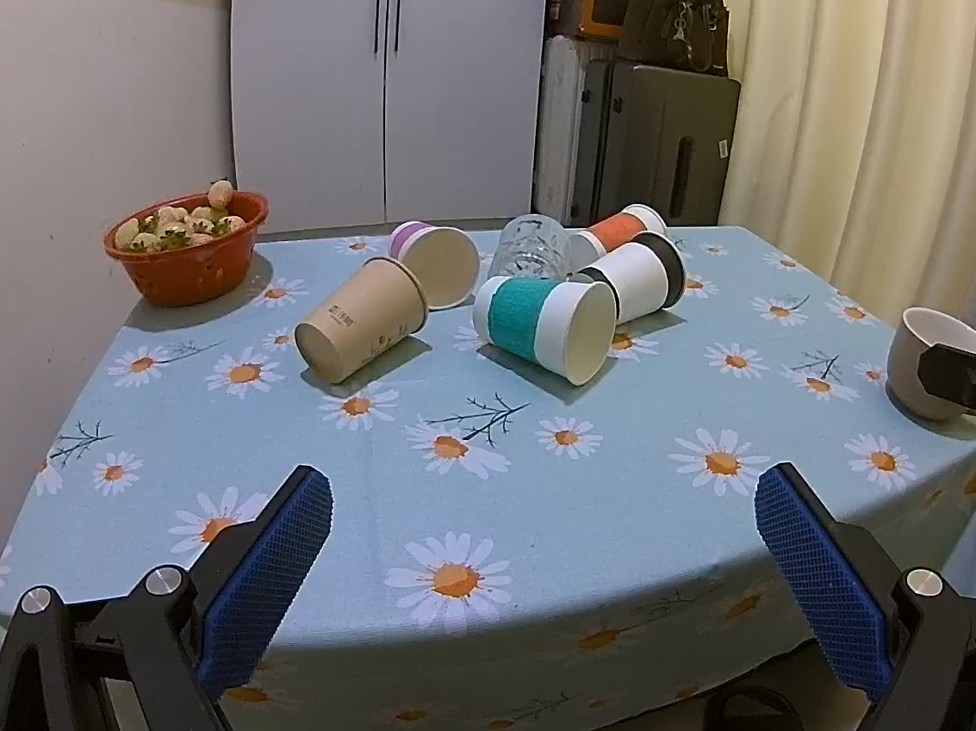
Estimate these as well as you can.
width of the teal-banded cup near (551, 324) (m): 0.061
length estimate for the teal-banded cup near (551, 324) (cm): 10.6
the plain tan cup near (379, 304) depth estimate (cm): 36.9
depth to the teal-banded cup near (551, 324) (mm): 360
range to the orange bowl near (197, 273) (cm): 41.3
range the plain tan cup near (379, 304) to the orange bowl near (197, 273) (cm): 20.8
